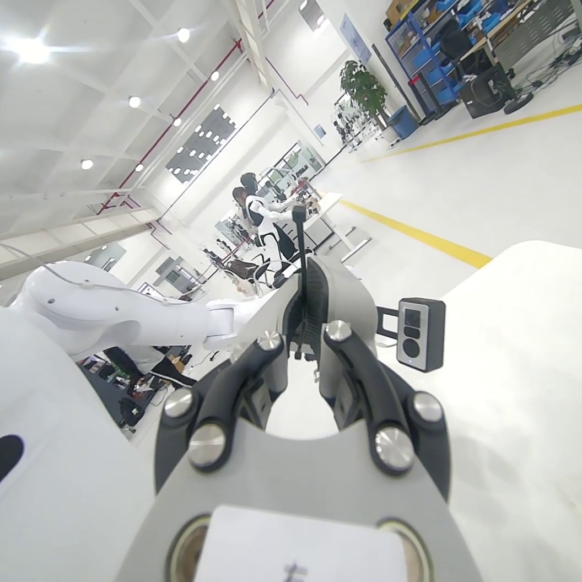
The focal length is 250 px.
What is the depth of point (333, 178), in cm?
622.0
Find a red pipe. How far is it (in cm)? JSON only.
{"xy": [157, 138], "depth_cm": 609.6}
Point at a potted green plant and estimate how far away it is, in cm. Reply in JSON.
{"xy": [363, 87], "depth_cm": 460.0}
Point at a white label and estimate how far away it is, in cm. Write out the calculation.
Position in the image: (248, 544)
Edge pixels: (204, 543), (402, 543)
Size in the image = 402 − 204 = 198 px
Actual size ≈ 3.6 cm
Distance = focal length × actual size / size in the image = 250 × 3.6 / 198 = 4.5 cm
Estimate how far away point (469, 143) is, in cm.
283.9
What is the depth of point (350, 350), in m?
0.082
